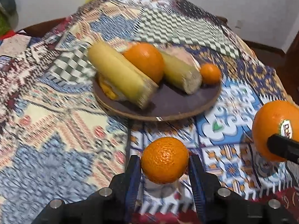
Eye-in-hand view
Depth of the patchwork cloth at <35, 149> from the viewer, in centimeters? Its depth is about 15.4 centimeters.
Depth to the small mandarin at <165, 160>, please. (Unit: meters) Estimated at 0.108 meters.
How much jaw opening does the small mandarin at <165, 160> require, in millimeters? Around 35 millimeters across.
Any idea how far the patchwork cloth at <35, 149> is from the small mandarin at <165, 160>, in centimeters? ~15.9 centimeters
